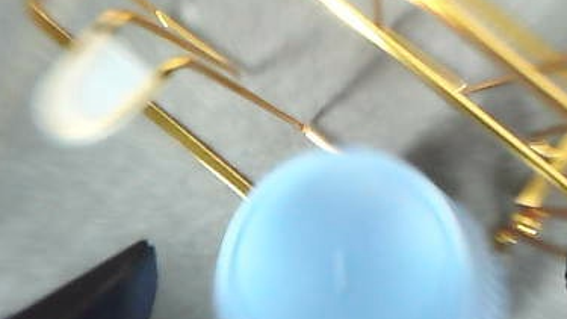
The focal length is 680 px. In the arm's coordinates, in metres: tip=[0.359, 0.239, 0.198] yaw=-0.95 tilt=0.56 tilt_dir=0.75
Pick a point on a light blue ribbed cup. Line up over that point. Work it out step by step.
Light blue ribbed cup: at (360, 295)
Where the gripper would land: (373, 256)
Error right in the picture ≈ -0.002 m
Error up in the picture ≈ -0.008 m
Picture right, in the arm's axes = (cos(yaw), sin(yaw)) = (cos(-0.95), sin(-0.95)) = (0.582, -0.813)
Picture up, in the arm's axes = (-sin(yaw), cos(yaw)) = (0.813, 0.582)
Move = error right × picture right + error up × picture up = -0.002 × (0.582, -0.813) + (-0.008) × (0.813, 0.582) = (-0.008, -0.003) m
New position = tip + move = (0.359, 0.239) + (-0.008, -0.003) = (0.351, 0.236) m
Length of the move = √((-0.008)² + (-0.003)²) = 0.009 m
Lined up before the move (within 0.02 m)? 0.009 < 0.02, so yes
